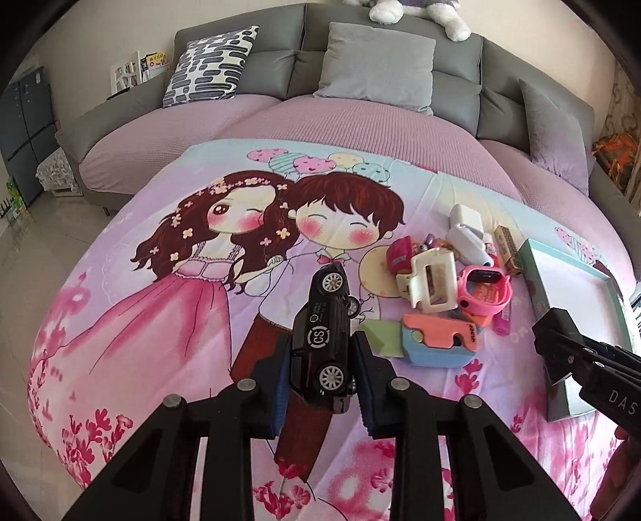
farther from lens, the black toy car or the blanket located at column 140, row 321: The blanket.
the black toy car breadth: 0.026 m.
